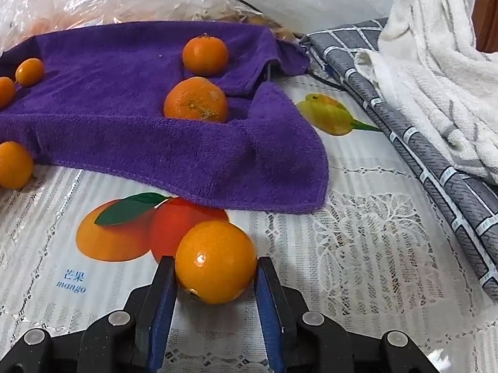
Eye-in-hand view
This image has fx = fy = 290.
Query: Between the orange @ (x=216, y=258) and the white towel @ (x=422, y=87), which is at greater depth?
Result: That's the white towel.
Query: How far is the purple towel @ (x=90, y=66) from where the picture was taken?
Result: About 27.9 centimetres.
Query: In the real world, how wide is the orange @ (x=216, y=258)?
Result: It's about 3.1 centimetres across.
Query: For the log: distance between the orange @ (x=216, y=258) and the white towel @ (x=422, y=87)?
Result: approx 20.4 centimetres
